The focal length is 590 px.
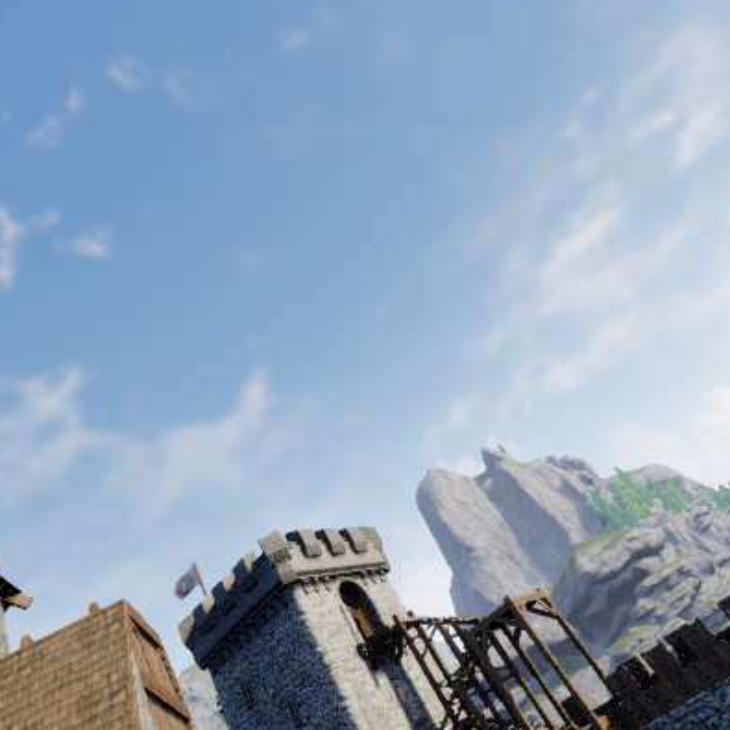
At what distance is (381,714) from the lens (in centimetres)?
3282

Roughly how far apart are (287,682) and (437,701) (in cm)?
931

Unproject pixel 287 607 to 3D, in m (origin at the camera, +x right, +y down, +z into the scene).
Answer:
(-5.10, 14.94, 35.33)

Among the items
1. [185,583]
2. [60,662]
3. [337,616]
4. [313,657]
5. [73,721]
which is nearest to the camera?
[73,721]

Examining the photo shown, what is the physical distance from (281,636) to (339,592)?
5.84 m

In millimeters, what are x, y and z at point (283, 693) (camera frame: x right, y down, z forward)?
(-5182, 19683, 34378)

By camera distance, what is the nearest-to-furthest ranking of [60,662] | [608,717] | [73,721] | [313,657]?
[73,721], [60,662], [608,717], [313,657]

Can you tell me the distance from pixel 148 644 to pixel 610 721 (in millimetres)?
23499

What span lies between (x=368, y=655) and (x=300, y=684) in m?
4.32

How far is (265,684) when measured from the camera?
35294 millimetres

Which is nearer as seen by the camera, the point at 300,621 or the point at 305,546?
the point at 300,621

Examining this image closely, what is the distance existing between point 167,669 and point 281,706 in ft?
78.5

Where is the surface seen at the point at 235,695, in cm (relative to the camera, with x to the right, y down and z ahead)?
(-858, 2128, 3652)

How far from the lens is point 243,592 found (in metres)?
37.0

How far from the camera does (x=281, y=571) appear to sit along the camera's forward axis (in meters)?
35.4

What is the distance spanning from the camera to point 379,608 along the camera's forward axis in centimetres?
3928

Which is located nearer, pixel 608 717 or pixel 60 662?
pixel 60 662

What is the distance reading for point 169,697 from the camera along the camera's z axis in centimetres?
1246

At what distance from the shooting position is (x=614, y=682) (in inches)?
1113

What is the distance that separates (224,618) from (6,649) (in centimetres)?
2626

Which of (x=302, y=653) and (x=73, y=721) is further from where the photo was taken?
(x=302, y=653)

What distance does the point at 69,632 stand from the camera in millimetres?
11532

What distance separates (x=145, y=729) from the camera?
30.9 feet
